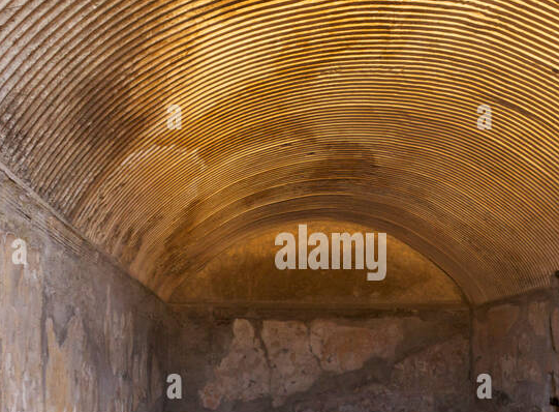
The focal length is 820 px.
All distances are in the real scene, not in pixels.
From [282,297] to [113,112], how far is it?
955 cm

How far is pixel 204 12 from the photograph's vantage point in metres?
6.01

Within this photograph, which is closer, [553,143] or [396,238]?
[553,143]

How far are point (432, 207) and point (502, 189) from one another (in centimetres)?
192

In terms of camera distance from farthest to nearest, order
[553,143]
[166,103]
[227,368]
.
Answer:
1. [227,368]
2. [553,143]
3. [166,103]

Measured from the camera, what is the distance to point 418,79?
8095 mm

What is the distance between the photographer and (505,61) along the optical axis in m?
7.43

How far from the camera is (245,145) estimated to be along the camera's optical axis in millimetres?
9377

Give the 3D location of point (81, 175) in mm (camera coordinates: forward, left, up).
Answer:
(6984, 1631, 234)

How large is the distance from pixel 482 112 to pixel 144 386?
633cm

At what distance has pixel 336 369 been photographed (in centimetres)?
1555

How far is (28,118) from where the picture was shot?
222 inches

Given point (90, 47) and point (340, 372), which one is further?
point (340, 372)

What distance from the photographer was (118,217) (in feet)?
28.5

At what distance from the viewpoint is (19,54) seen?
16.6ft

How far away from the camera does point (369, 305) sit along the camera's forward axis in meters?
15.8

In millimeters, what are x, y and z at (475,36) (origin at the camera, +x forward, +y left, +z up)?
(7095, -1676, 1421)

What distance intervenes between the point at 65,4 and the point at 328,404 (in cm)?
1175

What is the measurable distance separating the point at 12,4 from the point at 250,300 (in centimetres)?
1131

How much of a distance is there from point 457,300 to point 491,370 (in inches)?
70.0

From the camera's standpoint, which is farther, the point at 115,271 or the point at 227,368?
the point at 227,368

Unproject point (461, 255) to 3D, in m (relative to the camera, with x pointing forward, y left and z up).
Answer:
(13.84, -3.11, -0.84)

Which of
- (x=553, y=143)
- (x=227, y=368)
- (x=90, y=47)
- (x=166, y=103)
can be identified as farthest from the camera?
(x=227, y=368)
